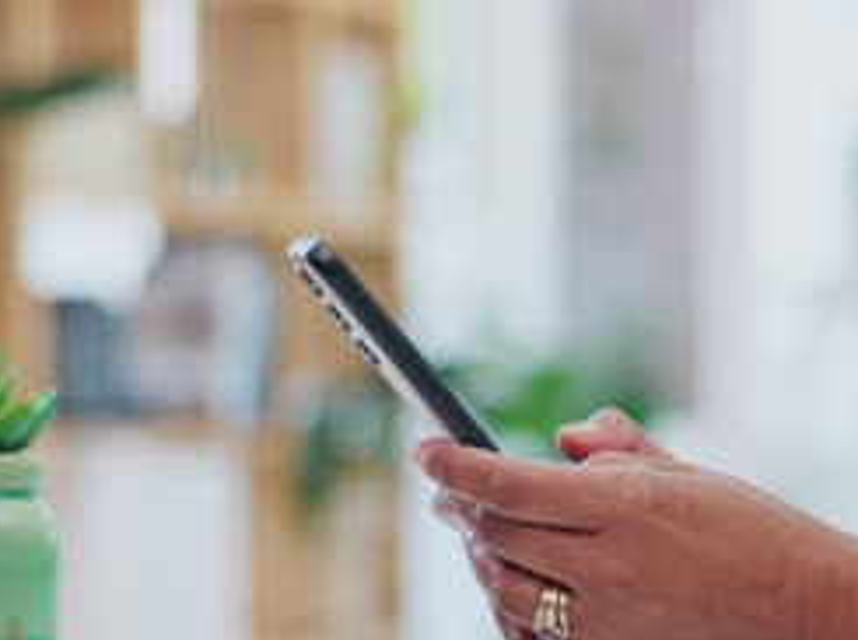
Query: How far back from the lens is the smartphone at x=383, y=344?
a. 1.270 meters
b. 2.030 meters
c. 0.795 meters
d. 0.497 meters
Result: a
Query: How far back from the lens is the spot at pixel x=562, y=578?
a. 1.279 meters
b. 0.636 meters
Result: a
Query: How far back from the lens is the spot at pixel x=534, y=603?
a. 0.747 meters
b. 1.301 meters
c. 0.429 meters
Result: b
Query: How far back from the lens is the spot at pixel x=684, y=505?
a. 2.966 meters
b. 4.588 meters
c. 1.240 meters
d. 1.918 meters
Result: c
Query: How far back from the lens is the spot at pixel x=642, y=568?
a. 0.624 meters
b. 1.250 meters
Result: b
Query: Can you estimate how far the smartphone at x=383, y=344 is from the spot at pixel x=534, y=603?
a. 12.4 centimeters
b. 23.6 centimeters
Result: a
